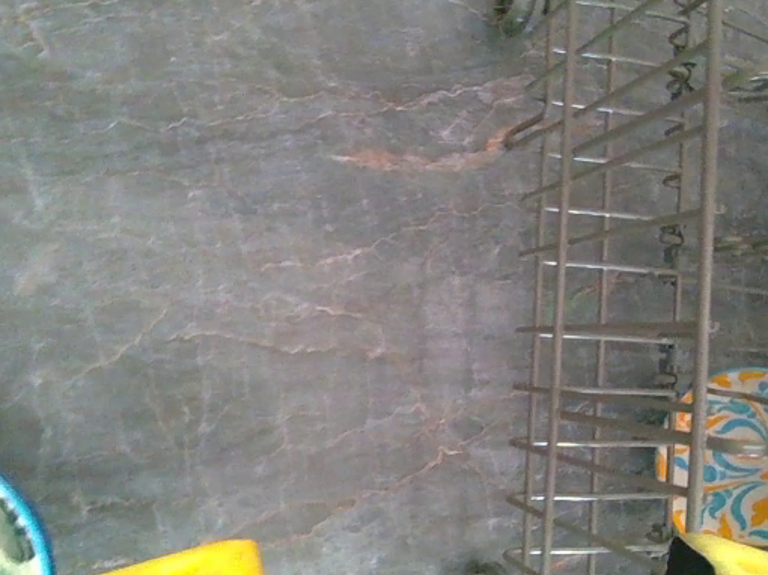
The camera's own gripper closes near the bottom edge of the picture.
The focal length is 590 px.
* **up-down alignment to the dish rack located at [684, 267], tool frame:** 5.7 centimetres down
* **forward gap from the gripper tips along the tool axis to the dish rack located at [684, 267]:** 32.8 centimetres
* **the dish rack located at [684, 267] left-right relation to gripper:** right
